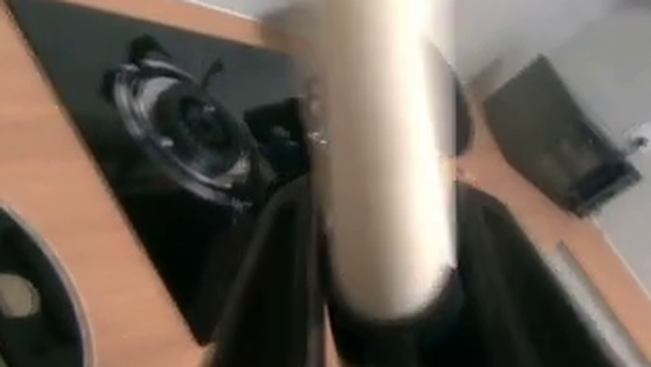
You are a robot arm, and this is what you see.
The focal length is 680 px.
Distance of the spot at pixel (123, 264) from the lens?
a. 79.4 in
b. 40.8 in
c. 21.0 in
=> c
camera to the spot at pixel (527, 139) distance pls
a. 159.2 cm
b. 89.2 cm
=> a
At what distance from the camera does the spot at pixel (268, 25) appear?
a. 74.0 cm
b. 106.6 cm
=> b
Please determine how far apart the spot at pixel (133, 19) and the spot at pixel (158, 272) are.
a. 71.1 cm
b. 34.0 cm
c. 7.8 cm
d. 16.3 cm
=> b
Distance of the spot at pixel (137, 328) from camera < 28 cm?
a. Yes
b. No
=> b
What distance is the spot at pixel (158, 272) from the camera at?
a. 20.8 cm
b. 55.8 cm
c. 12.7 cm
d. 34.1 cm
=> b
